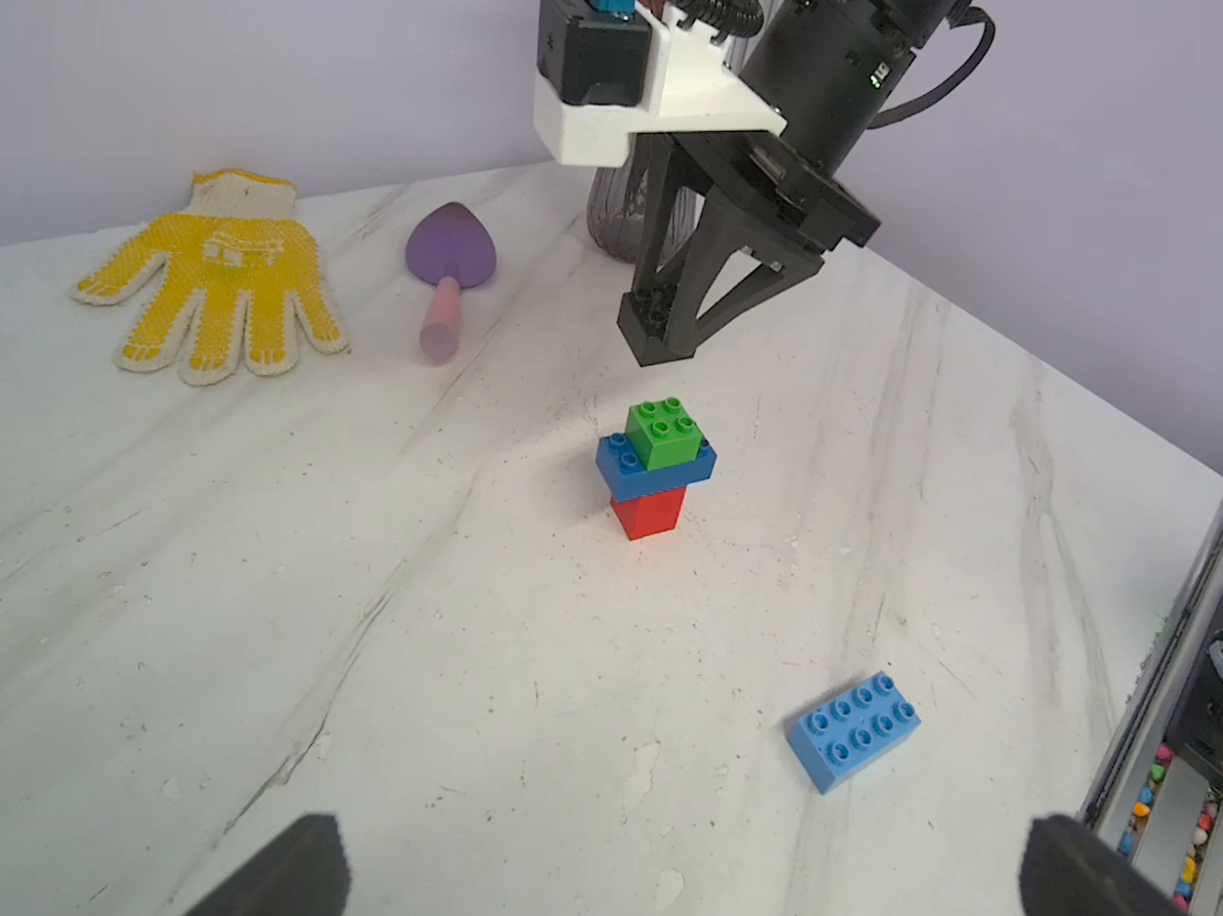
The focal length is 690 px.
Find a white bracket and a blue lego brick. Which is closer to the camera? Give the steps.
White bracket: at (692, 98), depth ≈ 25.7 cm
Blue lego brick: at (849, 731), depth ≈ 35.2 cm
Comparison: 25.7 < 35.2
Closer to the camera: white bracket
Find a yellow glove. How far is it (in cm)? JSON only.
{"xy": [234, 252], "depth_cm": 51.1}
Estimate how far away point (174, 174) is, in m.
0.55
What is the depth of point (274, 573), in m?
0.36
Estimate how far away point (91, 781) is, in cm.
27.8
